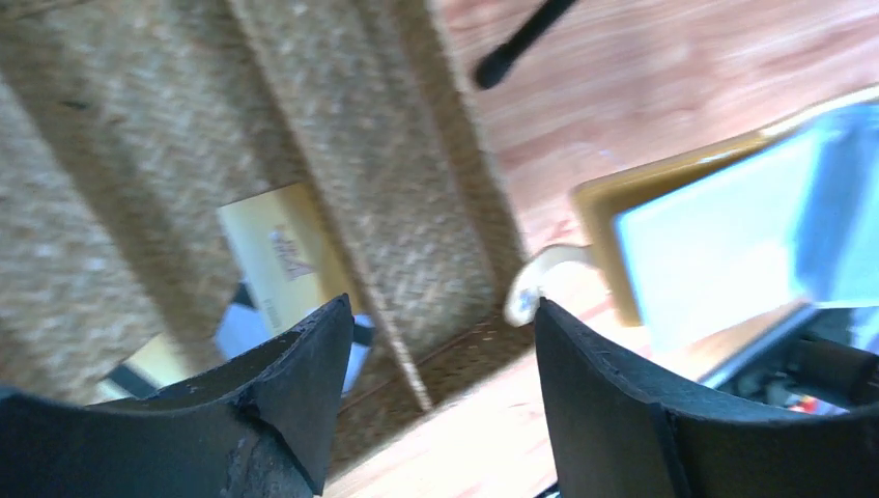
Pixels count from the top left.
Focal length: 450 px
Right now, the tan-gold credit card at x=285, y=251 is 5 inches from the gripper tips.
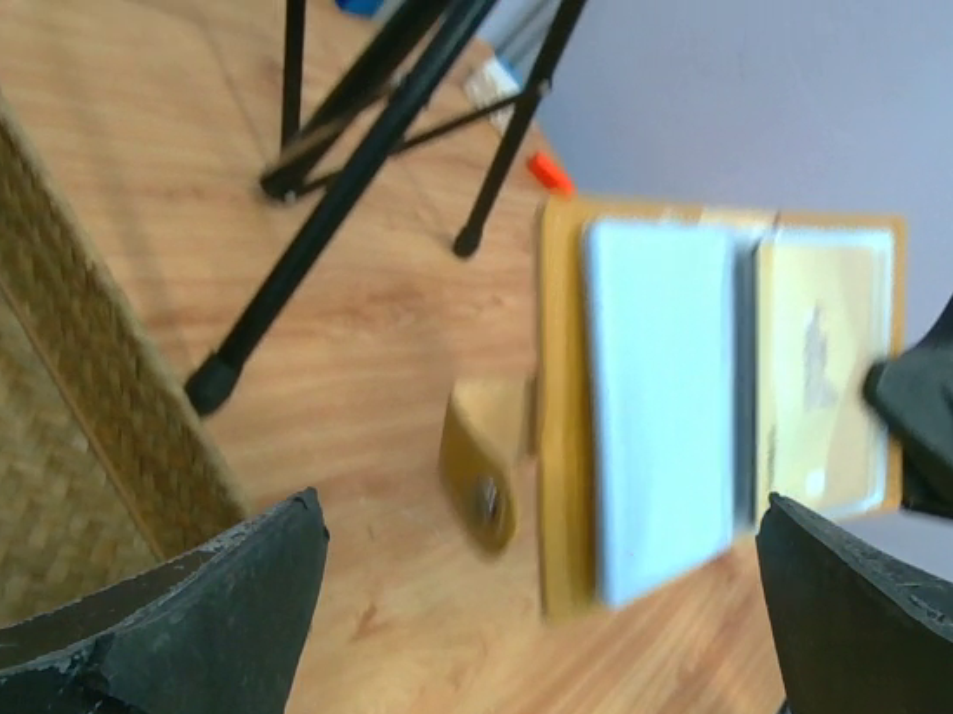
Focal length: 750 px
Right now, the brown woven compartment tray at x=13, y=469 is 8 inches from the gripper tips.
